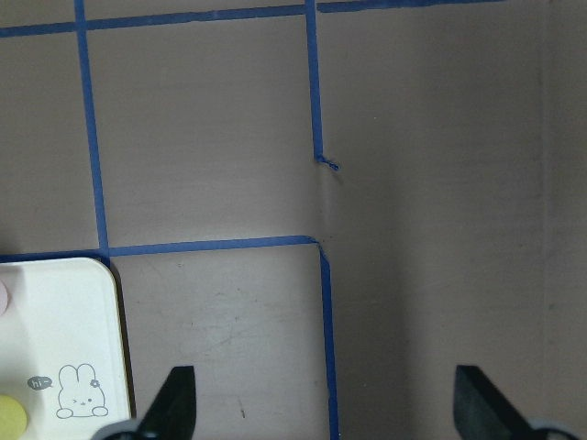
[request] Report the depth value at the spot at <60, 320>.
[1] 12 in
[2] 19 in
[reply] 2
[request] What's the distance from my viewpoint to the spot at <481, 28>?
[1] 17 in
[2] 4 in
[3] 11 in
[4] 7 in
[reply] 1
[request] Find the distance between the spot at <470, 290> and the camera.
[1] 5 in
[2] 18 in
[3] 10 in
[reply] 2
[request] What's the z-distance of the spot at <552, 310> from the camera?
[1] 9 in
[2] 4 in
[3] 2 in
[4] 18 in
[reply] 4
[request] Estimate how far from the lens the spot at <424, 389> is.
[1] 29 in
[2] 12 in
[3] 44 in
[4] 19 in
[reply] 4
[request] What depth does the camera see the spot at <225, 128> at?
[1] 18 in
[2] 12 in
[reply] 1
